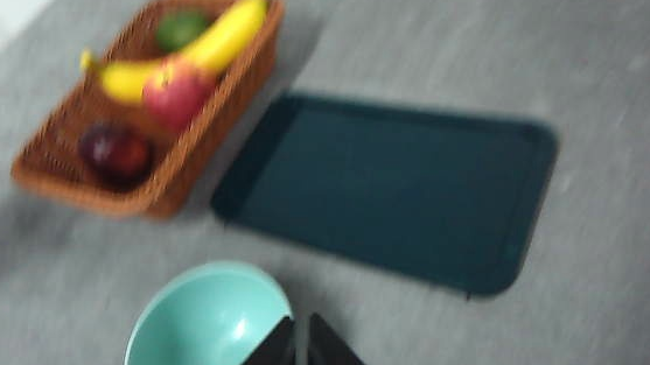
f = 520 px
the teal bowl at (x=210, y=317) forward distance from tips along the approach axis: 23.9 cm.
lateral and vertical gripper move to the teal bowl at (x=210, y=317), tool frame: 6.8 cm left, 15.3 cm down.
